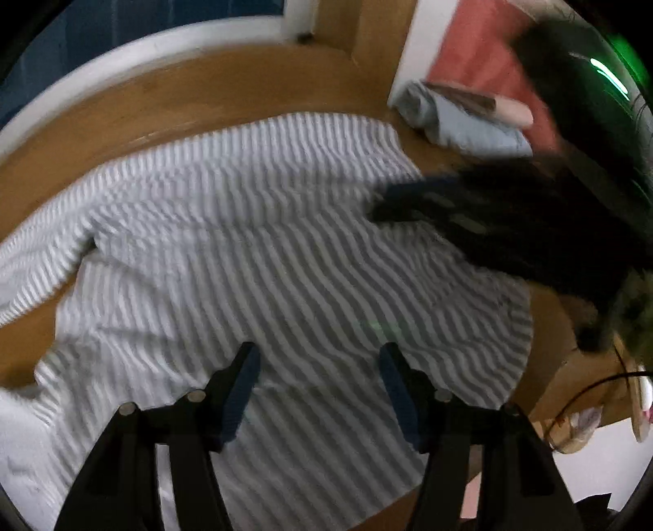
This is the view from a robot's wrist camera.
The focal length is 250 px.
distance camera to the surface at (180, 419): 61 millimetres.
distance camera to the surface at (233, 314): 133 millimetres.
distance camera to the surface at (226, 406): 74 millimetres.
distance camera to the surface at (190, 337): 124 millimetres.
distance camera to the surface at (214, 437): 62 millimetres.
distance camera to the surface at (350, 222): 169 millimetres.
